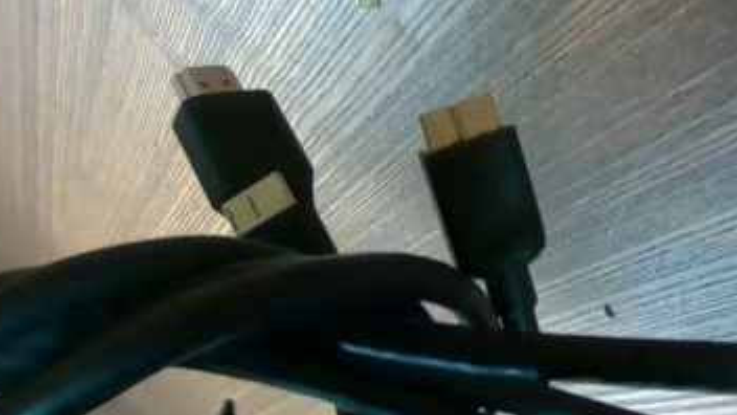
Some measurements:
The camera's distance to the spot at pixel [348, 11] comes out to 7.9in.
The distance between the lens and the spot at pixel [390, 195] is 9.5in.
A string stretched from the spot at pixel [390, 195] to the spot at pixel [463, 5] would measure 3.3in.
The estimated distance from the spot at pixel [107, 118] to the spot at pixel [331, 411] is 8.1in.
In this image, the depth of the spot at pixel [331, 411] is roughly 15.6in.
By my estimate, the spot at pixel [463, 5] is 6.9in from the camera.
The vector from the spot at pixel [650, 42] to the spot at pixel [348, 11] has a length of 3.4in.
